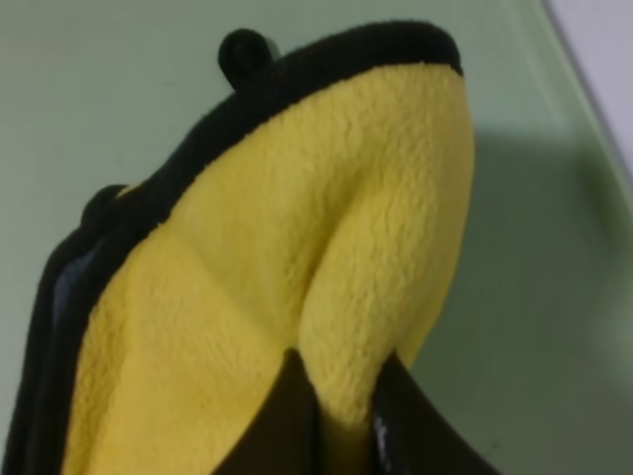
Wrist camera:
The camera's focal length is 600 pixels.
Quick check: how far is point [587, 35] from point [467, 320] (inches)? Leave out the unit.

5.2

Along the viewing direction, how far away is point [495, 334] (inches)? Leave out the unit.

8.7

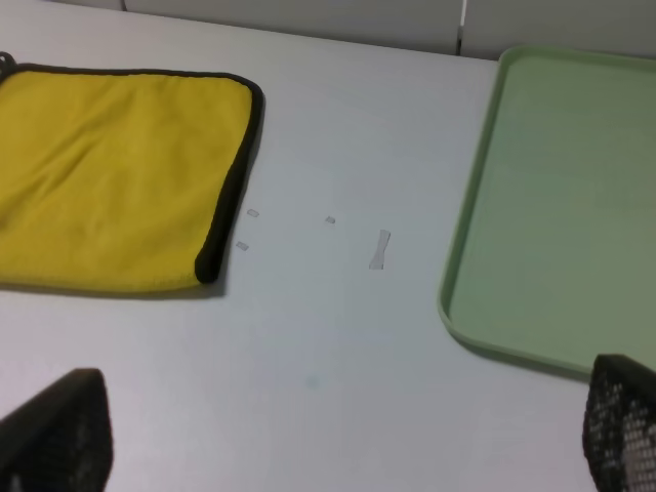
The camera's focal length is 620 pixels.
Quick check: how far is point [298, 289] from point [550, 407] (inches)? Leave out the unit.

7.1

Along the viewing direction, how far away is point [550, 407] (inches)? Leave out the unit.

15.1

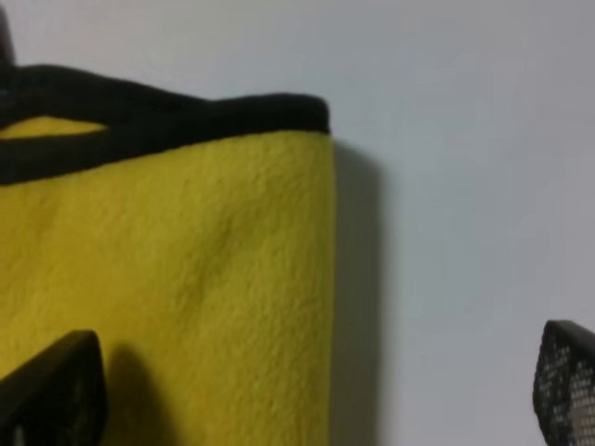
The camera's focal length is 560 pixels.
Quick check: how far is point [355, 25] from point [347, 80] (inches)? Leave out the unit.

0.7

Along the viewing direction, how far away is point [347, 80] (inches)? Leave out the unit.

6.2

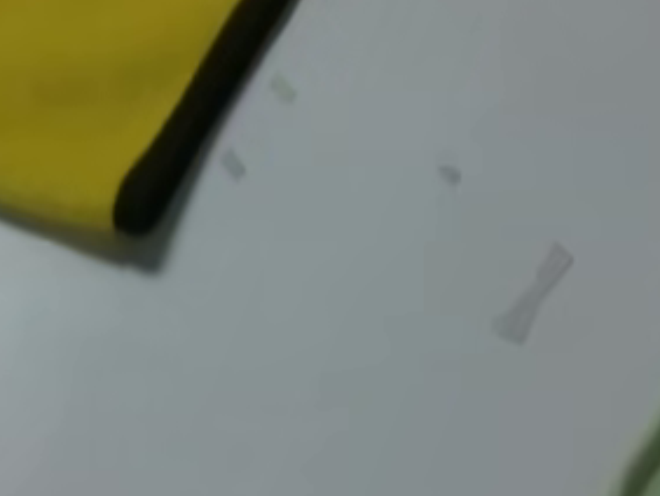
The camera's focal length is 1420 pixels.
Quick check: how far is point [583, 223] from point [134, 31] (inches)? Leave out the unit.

6.2

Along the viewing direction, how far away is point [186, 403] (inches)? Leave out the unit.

16.6

